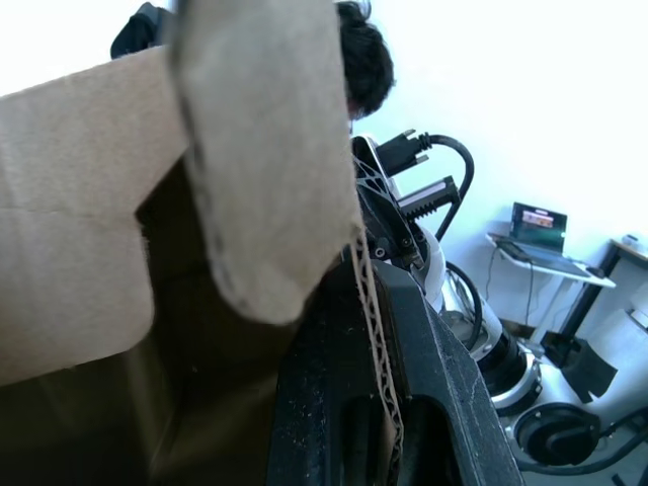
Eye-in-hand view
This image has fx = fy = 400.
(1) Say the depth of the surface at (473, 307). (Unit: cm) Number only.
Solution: 30.8
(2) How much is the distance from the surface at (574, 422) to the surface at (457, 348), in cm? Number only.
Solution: 33.5
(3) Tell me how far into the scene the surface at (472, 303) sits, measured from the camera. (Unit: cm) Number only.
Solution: 31.0
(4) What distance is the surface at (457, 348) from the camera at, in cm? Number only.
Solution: 6.8
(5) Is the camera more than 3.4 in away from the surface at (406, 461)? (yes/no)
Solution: No
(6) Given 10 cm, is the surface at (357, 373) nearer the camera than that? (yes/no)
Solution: Yes
